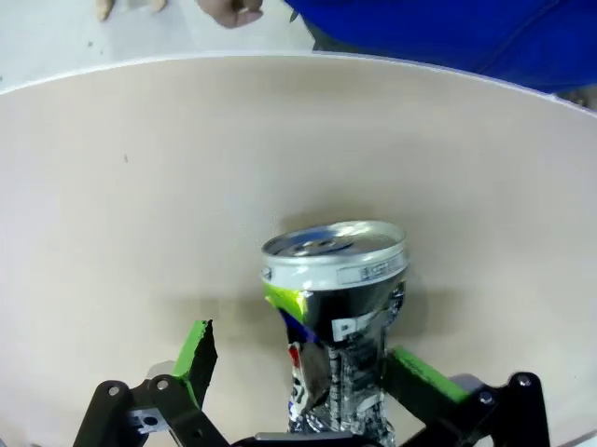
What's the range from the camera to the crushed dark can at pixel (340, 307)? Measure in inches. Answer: 4.0 inches
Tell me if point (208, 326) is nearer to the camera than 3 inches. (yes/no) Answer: no
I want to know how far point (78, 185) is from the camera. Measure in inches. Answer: 6.0 inches
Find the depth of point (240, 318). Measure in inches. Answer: 6.6 inches
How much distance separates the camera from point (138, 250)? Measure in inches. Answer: 6.3 inches
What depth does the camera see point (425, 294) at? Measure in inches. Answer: 6.4 inches
